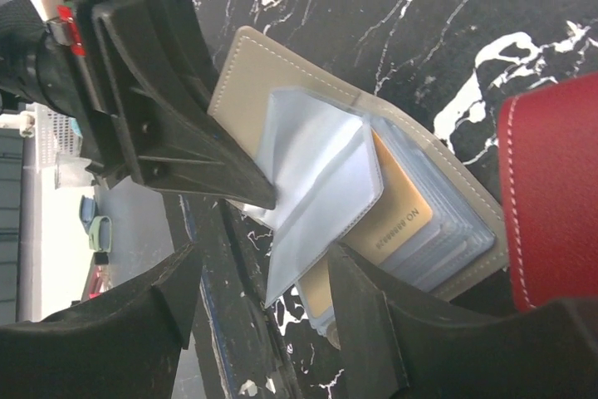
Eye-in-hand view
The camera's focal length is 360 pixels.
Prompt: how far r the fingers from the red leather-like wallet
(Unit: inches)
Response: 4.1 in

